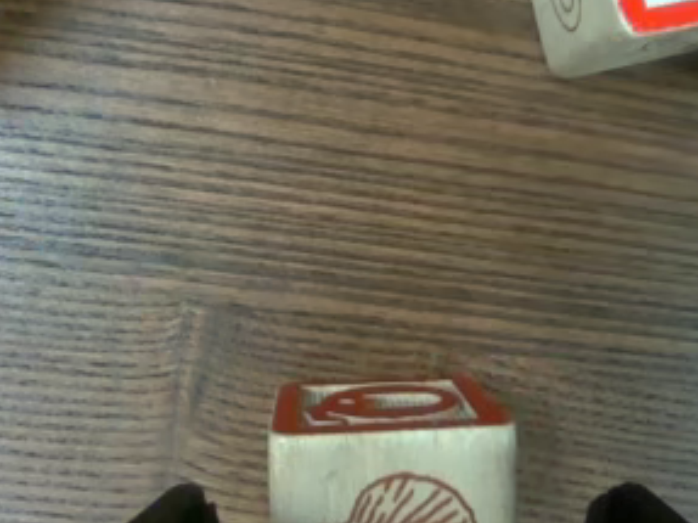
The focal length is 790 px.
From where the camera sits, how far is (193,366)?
0.123m

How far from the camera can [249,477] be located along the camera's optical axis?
12.4cm

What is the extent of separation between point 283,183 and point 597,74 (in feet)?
0.172

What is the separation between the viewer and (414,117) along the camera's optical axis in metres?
0.122

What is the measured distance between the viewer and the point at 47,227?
12.1 centimetres

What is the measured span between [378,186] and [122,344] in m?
0.045

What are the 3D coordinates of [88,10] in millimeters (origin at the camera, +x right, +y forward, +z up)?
(-38, 120, 37)

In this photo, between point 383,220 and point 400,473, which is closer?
point 400,473

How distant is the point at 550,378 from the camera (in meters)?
0.124

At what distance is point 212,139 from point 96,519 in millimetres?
60

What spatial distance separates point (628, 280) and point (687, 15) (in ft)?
0.152

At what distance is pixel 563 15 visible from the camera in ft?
0.357

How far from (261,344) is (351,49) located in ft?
0.154

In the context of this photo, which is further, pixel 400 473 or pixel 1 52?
pixel 1 52

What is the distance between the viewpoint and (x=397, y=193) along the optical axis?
12.2 centimetres

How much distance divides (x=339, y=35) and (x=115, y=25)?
0.109 ft

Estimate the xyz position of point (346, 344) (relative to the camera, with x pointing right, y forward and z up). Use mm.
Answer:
(0, 123, -13)

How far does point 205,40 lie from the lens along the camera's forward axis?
0.120m

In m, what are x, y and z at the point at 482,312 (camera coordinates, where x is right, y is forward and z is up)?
(0.021, 0.123, -0.008)

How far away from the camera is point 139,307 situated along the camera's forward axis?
122 mm
